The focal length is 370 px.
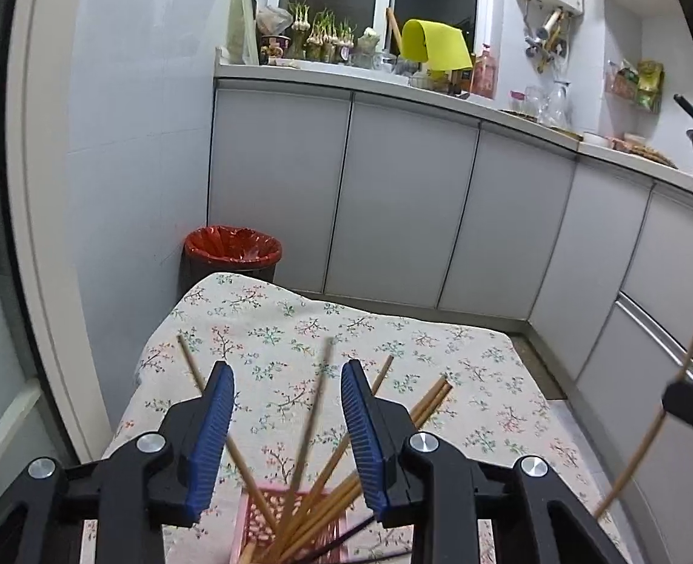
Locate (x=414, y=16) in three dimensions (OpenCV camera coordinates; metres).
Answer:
(0.376, -1.247, 1.432)

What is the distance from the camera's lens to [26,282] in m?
0.19

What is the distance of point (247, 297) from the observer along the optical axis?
0.61 meters

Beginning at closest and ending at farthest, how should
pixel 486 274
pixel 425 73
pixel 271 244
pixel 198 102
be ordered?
pixel 198 102 < pixel 271 244 < pixel 486 274 < pixel 425 73

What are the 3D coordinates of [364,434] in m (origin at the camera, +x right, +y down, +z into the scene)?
(0.006, 0.040, 0.093)

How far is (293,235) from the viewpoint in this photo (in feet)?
3.74

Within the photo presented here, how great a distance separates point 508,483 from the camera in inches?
2.92

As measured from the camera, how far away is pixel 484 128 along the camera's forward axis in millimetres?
1027

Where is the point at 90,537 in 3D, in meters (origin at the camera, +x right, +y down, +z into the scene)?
(-0.217, 0.234, 0.216)

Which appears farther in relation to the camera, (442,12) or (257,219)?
(442,12)

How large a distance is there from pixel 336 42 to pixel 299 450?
1.57m

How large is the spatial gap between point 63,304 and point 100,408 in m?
0.15

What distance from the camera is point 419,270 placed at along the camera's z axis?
1.22 meters

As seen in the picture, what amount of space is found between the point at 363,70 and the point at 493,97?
0.61 metres

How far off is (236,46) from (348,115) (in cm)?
42.7

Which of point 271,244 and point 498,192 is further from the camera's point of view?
point 498,192

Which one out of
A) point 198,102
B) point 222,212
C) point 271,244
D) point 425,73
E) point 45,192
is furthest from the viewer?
point 425,73

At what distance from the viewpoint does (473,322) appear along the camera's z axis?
1.32 meters

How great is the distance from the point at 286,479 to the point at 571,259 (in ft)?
3.79

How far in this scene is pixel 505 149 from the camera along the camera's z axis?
105.7 cm

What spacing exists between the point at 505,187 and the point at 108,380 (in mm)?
1195

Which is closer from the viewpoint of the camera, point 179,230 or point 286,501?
point 286,501

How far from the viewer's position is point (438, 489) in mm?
68
